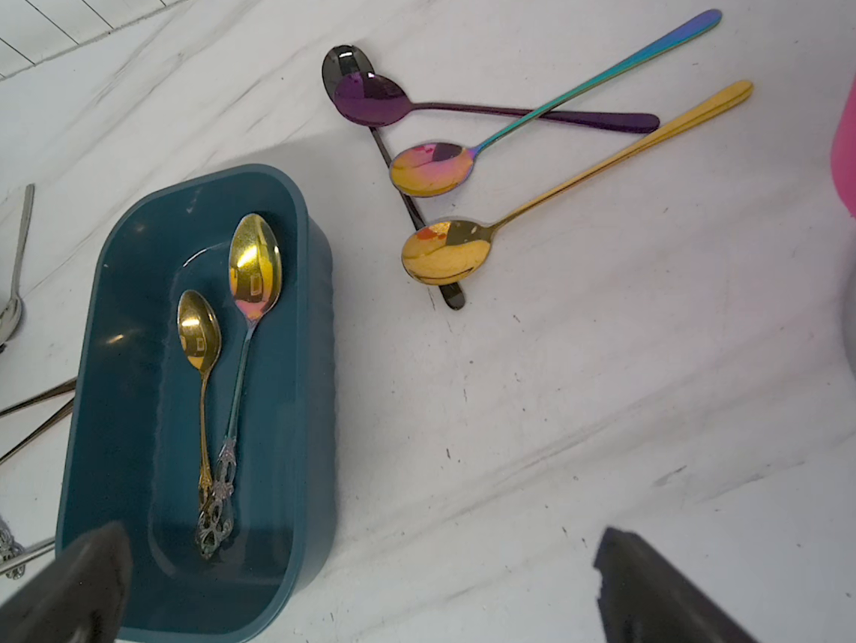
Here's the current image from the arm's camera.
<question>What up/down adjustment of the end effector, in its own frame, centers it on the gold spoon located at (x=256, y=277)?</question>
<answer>2.7in down.</answer>
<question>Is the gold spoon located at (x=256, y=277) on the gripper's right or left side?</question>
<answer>Left.</answer>
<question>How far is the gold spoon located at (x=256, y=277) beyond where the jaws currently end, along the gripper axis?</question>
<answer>~9.5in.</answer>
